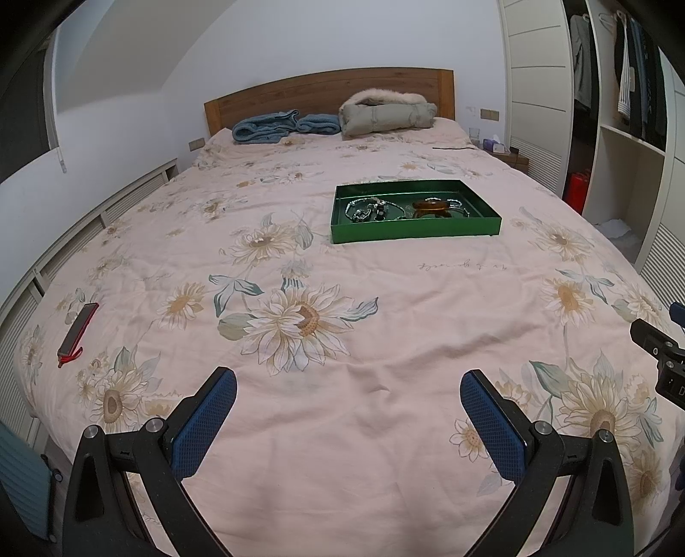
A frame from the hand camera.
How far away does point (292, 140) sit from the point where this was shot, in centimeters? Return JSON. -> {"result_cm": 136.0}
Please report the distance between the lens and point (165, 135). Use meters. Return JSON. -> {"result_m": 1.556}
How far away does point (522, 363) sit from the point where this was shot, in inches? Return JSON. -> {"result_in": 8.9}
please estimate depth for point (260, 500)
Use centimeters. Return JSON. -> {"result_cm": 15.6}
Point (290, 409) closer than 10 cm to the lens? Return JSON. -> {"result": false}
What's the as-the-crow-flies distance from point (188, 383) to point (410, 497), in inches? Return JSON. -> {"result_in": 9.7}
